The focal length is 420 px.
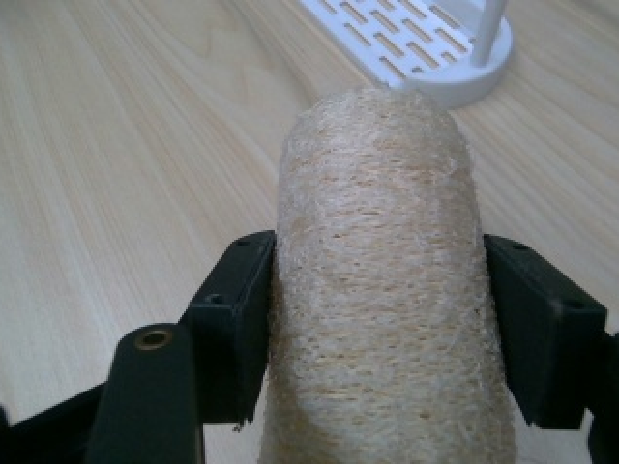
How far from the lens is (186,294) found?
0.16m

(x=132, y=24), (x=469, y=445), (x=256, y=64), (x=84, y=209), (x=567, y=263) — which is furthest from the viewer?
(x=132, y=24)

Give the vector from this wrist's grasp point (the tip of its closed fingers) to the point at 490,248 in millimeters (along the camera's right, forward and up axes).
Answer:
(23, -25, 5)

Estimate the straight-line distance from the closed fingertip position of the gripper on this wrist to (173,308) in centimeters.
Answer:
8.5

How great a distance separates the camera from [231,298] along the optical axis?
7.1 centimetres

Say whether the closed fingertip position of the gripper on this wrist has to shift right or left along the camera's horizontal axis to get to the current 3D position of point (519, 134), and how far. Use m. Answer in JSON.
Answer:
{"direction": "right", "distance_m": 0.078}

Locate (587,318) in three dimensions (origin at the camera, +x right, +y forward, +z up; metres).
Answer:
(0.044, 0.063, -0.014)

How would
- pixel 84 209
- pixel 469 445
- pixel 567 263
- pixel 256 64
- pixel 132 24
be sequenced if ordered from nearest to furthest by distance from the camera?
1. pixel 469 445
2. pixel 567 263
3. pixel 84 209
4. pixel 256 64
5. pixel 132 24

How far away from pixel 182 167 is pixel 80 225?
49mm

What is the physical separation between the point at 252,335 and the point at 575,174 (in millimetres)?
159

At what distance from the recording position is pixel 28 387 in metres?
0.15

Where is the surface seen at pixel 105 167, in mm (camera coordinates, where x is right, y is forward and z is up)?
(-92, 194, 29)

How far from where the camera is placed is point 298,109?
0.654 feet

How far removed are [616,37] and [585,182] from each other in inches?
3.70

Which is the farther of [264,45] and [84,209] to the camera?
[264,45]

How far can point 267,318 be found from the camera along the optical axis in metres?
0.08

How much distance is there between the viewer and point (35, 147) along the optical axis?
0.670 ft

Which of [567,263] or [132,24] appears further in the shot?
[132,24]

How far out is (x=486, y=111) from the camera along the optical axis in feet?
0.62

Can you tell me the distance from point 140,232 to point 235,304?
0.12 metres

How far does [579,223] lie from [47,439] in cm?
17.7

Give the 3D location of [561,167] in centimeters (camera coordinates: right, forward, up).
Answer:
(10.7, 17.1, 2.7)

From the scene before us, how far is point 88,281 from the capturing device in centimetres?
16.9

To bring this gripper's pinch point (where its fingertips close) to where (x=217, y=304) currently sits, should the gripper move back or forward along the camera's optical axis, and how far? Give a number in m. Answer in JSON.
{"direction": "back", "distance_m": 0.043}

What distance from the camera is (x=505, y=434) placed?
6.7 cm

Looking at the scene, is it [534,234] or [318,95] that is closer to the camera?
[534,234]

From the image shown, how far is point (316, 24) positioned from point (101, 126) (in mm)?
121
